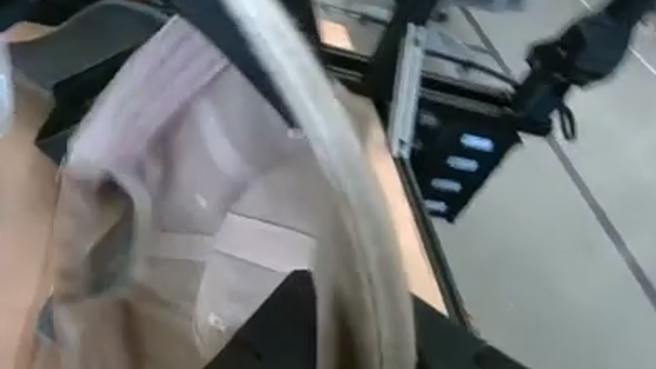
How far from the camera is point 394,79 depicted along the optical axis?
0.648 metres

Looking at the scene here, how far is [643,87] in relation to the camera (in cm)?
277.1

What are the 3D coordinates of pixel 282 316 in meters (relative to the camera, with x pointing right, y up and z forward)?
(-0.007, -0.021, 0.083)

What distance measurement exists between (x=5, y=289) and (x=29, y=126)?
168 millimetres

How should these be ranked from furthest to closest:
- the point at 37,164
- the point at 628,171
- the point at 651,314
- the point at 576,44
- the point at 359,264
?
the point at 628,171 > the point at 651,314 > the point at 576,44 > the point at 37,164 > the point at 359,264

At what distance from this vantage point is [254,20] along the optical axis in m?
0.087

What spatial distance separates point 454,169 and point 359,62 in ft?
0.680

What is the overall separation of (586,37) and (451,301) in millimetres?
384

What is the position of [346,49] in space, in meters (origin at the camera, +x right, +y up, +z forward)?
(0.022, 0.172, 0.699)

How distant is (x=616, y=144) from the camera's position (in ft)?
7.372

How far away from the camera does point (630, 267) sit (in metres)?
1.732

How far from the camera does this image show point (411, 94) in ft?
2.072

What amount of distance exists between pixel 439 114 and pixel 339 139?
2.122 feet

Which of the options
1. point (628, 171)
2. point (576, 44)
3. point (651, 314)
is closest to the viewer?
point (576, 44)

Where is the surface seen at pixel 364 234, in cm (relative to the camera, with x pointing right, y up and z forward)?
(0.5, -0.7, 8.0)

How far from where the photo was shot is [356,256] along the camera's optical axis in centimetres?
8.1

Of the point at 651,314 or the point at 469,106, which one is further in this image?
the point at 651,314

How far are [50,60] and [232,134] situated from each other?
0.436 m

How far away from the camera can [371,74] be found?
2.170 ft

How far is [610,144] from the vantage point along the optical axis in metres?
2.224

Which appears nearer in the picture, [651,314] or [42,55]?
[42,55]

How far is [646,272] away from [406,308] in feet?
6.215
